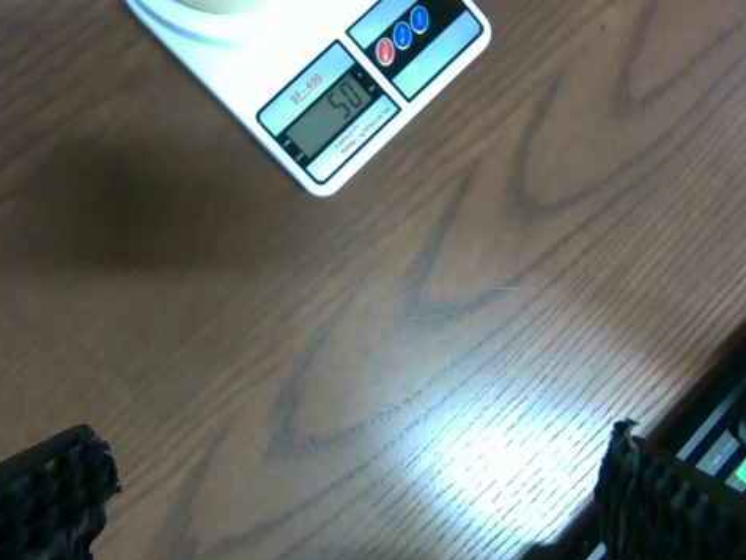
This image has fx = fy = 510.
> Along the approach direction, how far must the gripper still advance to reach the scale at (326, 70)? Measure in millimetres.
Approx. 250 millimetres.
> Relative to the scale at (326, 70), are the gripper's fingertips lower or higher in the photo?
Lower.
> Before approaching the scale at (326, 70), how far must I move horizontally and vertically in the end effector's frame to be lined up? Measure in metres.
0.02 metres left, then 0.05 metres up.
